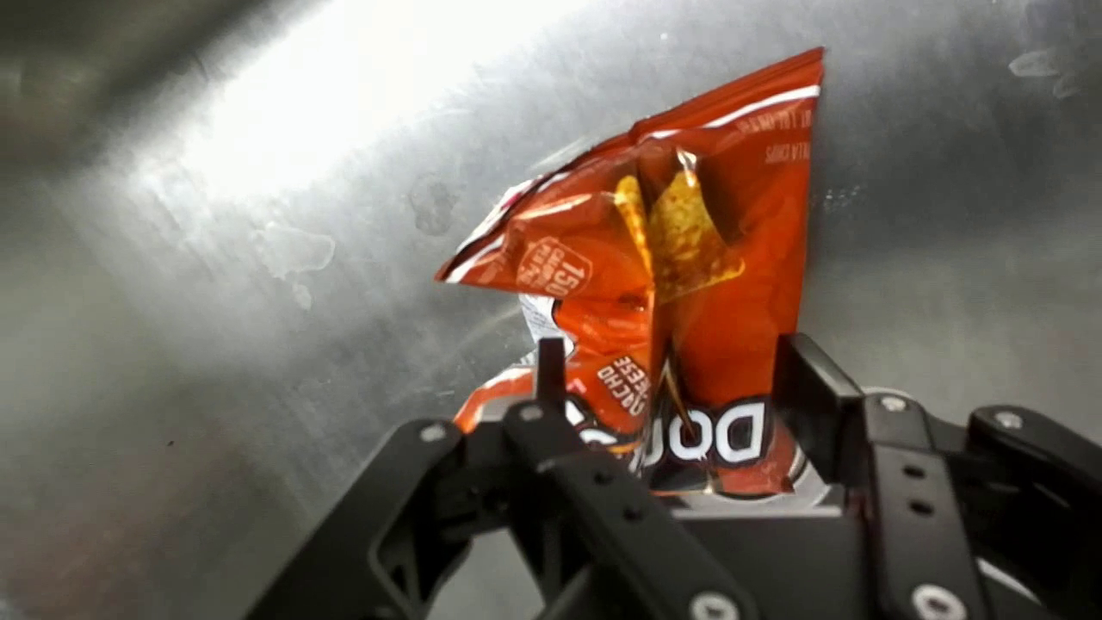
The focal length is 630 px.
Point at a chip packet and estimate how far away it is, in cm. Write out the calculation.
Pixel: (644, 242)
Endpoints: (447, 263), (802, 274)
Size in pixels = √((802 - 447)² + (274 - 263)²) = 355 px
Physical size ≈ 10.6 cm
Depth = focal length × physical size / size in pixels = 630 × 10.6 / 355 = 18.8 cm
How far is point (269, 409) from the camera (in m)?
0.28
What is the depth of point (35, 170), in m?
0.23
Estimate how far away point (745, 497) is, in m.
0.21
